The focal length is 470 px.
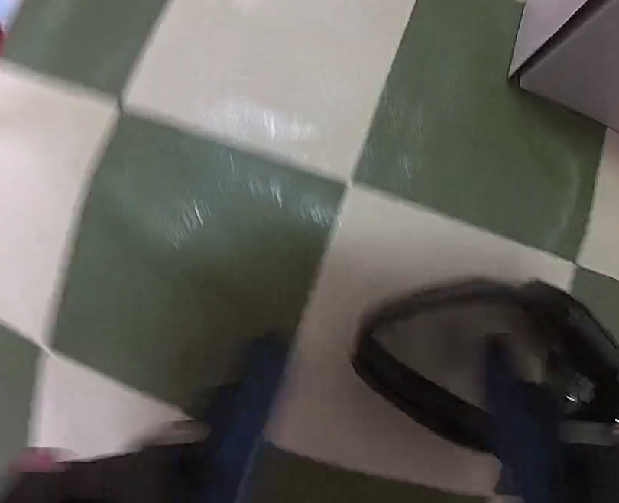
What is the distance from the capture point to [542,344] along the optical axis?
0.122m

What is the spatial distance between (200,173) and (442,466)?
10.8 centimetres

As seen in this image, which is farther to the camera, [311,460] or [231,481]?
[311,460]

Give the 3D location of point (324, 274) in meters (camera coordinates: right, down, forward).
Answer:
(0.004, 0.006, 0.125)

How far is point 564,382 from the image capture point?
0.121 m

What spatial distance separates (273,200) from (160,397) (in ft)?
0.213

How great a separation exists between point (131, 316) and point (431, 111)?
0.337 feet

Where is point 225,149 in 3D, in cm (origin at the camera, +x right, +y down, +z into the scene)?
(-2.4, -2.8, 12.6)

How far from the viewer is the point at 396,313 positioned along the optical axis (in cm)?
12.3

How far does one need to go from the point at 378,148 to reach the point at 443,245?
0.032 meters

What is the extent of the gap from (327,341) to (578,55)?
98 mm

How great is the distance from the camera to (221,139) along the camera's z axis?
12.6 cm

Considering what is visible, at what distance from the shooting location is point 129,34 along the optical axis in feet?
0.419

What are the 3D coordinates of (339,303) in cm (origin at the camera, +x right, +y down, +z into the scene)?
(0.8, 1.4, 12.5)

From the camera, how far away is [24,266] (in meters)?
0.128

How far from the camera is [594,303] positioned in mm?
122

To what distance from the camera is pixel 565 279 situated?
122 mm

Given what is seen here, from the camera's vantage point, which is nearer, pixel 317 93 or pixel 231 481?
pixel 231 481

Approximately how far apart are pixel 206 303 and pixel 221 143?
0.044 metres

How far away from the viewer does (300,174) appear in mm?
125
